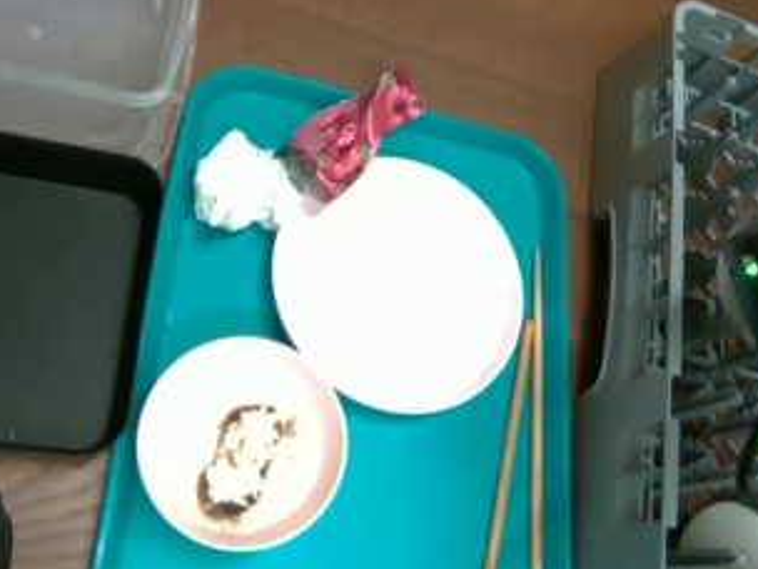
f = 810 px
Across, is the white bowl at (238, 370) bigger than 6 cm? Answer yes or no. Yes.
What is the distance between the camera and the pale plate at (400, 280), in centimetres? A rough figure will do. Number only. 59
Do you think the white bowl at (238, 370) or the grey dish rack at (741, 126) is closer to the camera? white bowl
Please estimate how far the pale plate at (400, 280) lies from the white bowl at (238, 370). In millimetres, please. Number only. 145
